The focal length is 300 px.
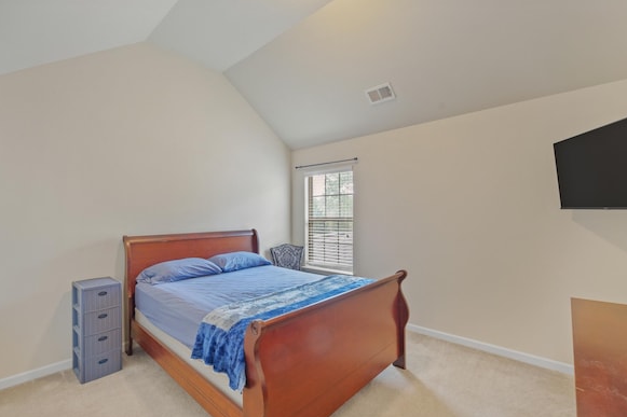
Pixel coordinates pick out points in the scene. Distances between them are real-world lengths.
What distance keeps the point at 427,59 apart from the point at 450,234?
5.75 ft

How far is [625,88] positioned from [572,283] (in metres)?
1.59

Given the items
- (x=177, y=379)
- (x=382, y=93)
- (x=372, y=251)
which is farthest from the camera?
(x=372, y=251)

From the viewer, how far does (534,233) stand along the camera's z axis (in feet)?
8.99

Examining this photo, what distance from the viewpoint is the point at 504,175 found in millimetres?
2897

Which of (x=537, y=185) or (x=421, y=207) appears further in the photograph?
(x=421, y=207)

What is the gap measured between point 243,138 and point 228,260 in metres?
1.72

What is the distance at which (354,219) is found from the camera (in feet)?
13.4

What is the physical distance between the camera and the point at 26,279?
8.02ft

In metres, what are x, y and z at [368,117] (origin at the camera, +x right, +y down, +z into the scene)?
(0.66, -1.09, 3.67)

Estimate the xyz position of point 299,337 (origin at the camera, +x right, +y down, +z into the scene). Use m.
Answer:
(-0.08, 0.74, 1.70)

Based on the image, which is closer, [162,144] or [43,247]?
[43,247]

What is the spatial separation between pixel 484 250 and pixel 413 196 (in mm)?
913

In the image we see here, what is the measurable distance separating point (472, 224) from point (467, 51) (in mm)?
1620

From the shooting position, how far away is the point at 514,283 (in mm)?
2855

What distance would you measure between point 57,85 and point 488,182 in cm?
406

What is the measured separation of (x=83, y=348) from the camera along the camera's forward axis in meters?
2.39

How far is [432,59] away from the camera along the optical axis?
2.79m

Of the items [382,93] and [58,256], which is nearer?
[58,256]

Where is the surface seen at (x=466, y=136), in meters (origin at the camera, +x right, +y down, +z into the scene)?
(1.58, -0.74, 3.13)

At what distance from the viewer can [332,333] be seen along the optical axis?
195 centimetres

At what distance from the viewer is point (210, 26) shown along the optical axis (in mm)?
2936

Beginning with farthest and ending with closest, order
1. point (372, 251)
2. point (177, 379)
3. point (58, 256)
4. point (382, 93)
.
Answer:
point (372, 251) > point (382, 93) > point (58, 256) > point (177, 379)
